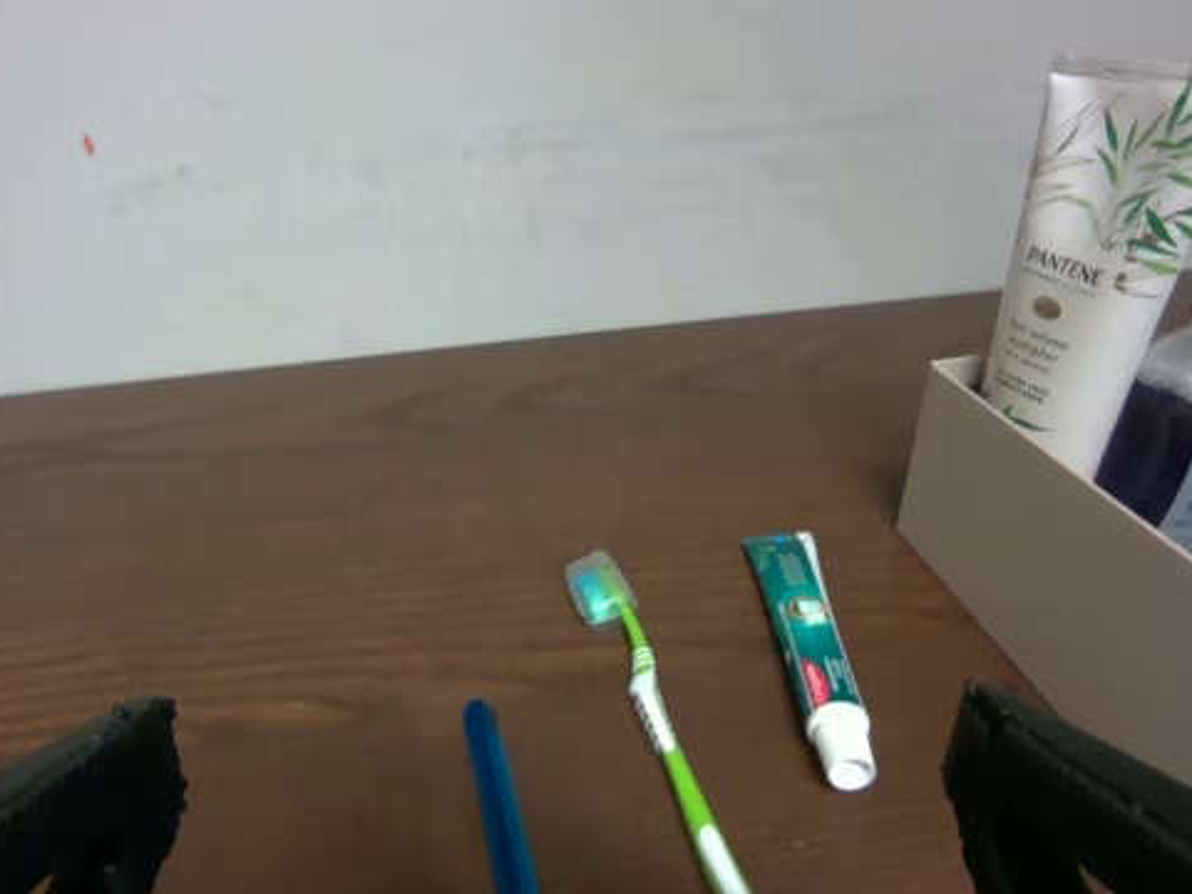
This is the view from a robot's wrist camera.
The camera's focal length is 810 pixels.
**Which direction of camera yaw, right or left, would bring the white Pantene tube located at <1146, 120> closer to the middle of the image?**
right

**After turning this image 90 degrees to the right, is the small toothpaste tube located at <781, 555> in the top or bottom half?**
bottom

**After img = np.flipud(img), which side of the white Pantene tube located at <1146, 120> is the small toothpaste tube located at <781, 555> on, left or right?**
left

